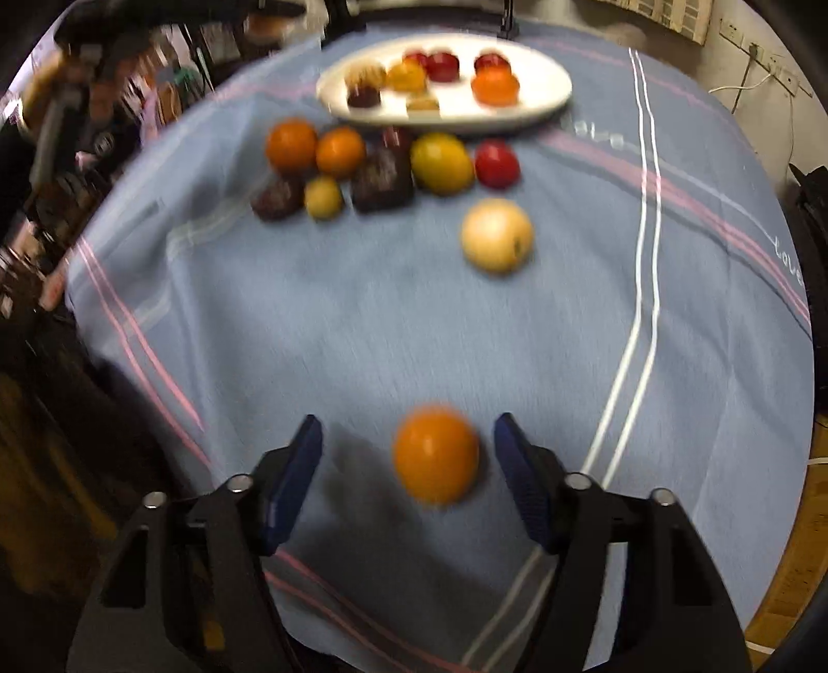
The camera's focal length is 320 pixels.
Which lies at the greater depth: the small orange at (x=436, y=454) or the pale yellow fruit at (x=497, y=236)? Answer in JSON.
Answer:
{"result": "pale yellow fruit"}
teleop here, will the small orange at (x=436, y=454) fit between the pads at 0.023 m open? Answer in JSON.
Answer:
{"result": false}
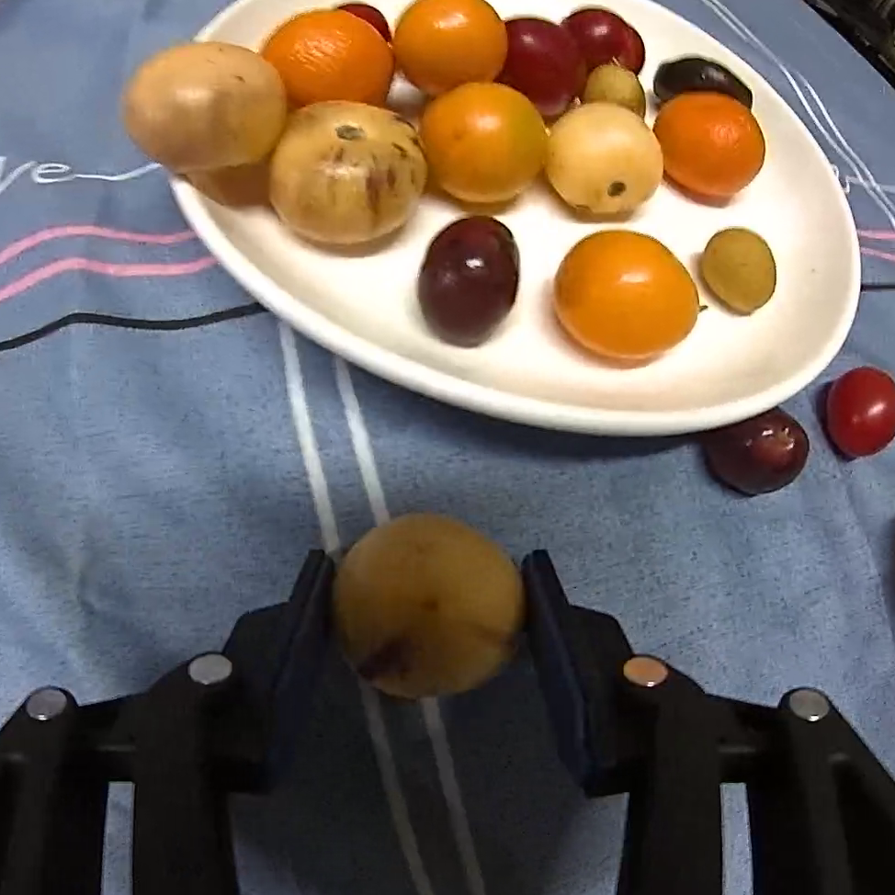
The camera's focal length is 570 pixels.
teleop here, will the tan fruit at (x=427, y=604) fit between the pads at 0.07 m open? Answer in JSON.
Answer:
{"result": true}
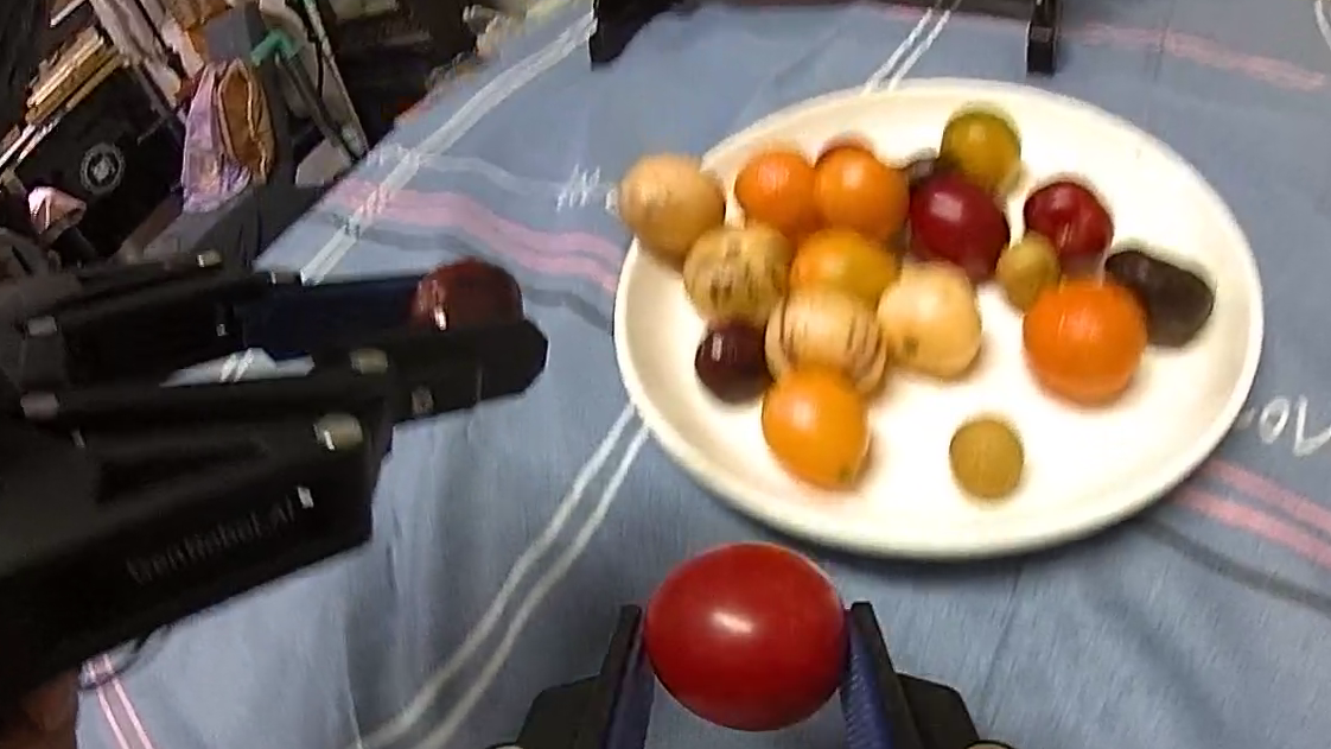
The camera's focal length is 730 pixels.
teleop here, will the red tomato at (x=746, y=635) fit between the pads at 0.01 m open? Answer in JSON.
Answer:
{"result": false}
